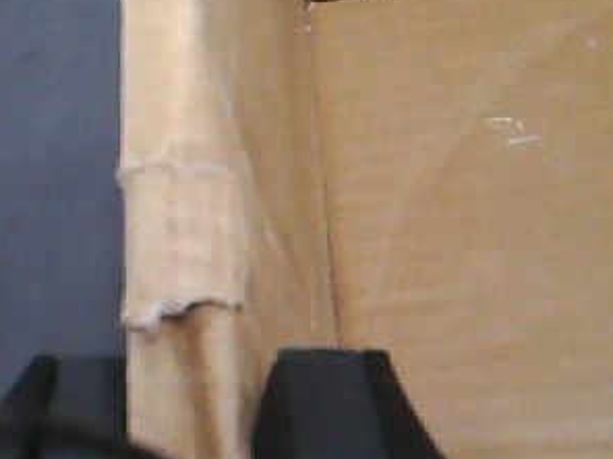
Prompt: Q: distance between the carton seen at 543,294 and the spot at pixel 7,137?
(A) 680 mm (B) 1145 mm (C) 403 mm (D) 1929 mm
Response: C

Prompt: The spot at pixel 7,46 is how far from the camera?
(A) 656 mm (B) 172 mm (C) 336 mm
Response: A

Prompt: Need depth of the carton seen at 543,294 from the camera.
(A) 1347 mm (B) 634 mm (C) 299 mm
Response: C

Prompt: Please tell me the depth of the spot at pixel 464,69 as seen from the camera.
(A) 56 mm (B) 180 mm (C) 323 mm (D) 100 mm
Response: C

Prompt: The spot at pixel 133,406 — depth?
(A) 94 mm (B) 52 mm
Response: A

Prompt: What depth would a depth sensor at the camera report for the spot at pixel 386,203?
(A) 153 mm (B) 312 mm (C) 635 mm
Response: B

